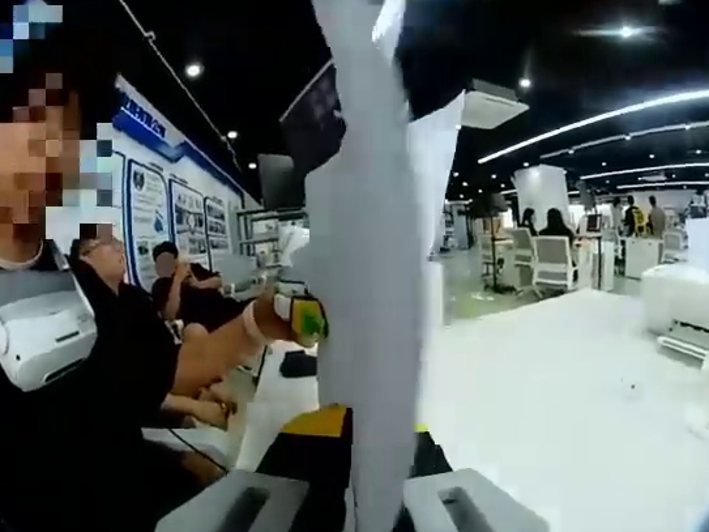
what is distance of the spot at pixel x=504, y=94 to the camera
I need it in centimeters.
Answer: The spot at pixel x=504, y=94 sits about 241.7 cm away.
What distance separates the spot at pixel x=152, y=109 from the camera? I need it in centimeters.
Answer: 174.5 cm or so.
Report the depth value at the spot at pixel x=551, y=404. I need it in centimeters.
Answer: It's 29.3 cm away.
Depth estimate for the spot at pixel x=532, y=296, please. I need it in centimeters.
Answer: Close to 342.8 cm.
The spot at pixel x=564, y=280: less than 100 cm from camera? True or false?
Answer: False.
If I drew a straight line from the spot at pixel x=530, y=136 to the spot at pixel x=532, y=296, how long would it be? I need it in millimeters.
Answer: Estimated: 2784 mm.
